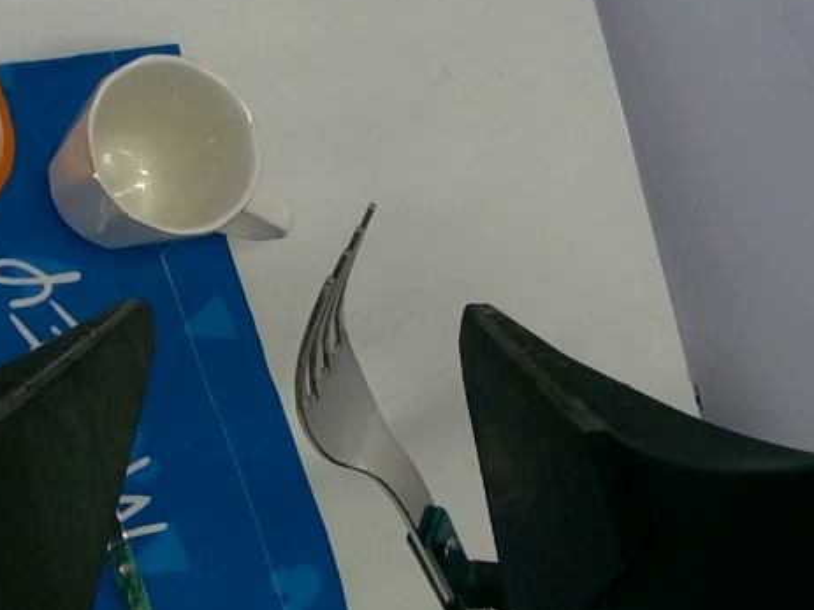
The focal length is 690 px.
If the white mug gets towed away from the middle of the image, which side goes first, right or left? Left
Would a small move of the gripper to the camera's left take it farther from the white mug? No
